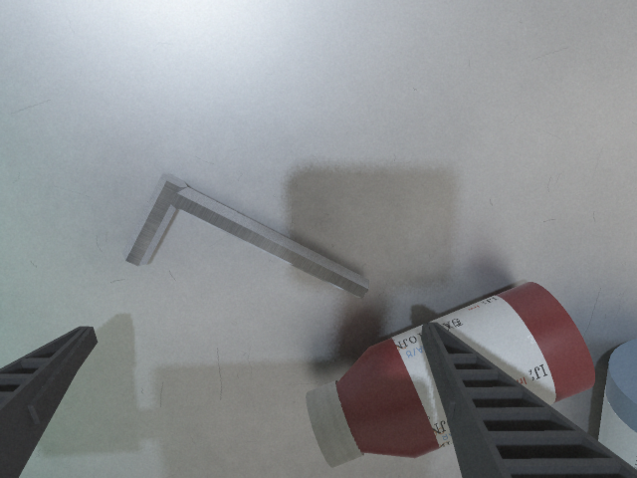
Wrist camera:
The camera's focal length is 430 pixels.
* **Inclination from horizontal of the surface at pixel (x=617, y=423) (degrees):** 86
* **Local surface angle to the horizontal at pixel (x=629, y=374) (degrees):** 90
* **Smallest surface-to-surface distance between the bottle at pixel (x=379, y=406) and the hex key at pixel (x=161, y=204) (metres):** 0.021
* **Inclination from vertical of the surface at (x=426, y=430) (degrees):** 81
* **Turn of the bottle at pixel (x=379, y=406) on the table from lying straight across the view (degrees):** 22
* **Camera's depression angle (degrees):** 65
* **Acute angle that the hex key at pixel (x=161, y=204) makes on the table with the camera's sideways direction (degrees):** 32
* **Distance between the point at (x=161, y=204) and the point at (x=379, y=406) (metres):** 0.104
